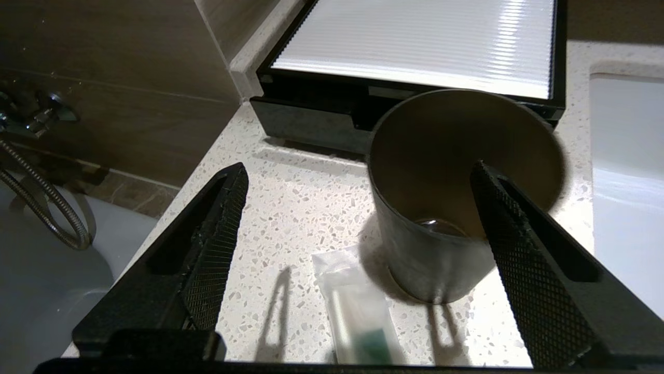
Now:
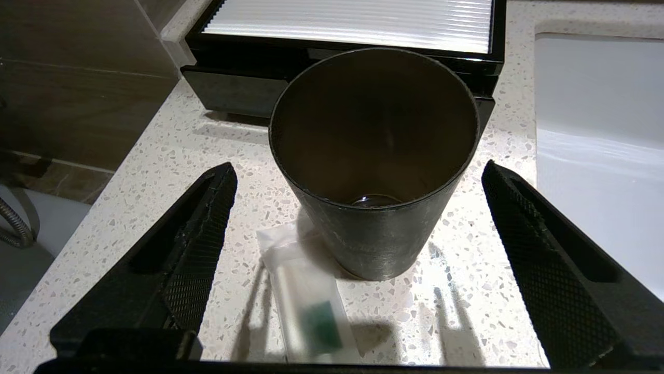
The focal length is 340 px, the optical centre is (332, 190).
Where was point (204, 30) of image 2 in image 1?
[273, 65]
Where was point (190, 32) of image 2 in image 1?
[260, 66]
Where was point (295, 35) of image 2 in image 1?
[359, 73]
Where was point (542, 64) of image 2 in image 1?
[596, 103]
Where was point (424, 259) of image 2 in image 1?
[476, 296]
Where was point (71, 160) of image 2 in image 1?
[126, 170]
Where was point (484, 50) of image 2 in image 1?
[545, 95]
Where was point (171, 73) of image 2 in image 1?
[234, 99]
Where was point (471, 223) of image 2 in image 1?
hidden
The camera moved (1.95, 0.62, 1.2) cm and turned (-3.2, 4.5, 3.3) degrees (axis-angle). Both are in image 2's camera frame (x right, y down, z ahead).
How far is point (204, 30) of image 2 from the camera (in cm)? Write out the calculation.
Match in image 1: (273, 65)
Lens distortion: small
Corrected for the turn = (273, 65) rotated by (3.2, -4.5, -3.3) degrees = (235, 45)
Disparity in x = 235 - 204 = 31 px
Pixels from centre = 235 - 332 = -97 px
Depth = (focal length * move right - pixels from centre * move ahead) / disparity = (340 * 1.95 - (-97) * 1.2) / 31 = (663 - (-116.4)) / 31 = 779.4 / 31 = 25.1 cm
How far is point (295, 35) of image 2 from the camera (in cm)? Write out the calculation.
Match in image 1: (359, 73)
Lens distortion: small
Corrected for the turn = (359, 73) rotated by (3.2, -4.5, -3.3) degrees = (325, 51)
Disparity in x = 325 - 295 = 30 px
Pixels from centre = 325 - 332 = -7 px
Depth = (focal length * move right - pixels from centre * move ahead) / disparity = (340 * 1.95 - (-7) * 1.2) / 30 = (663 - (-8.4)) / 30 = 671.4 / 30 = 22.4 cm
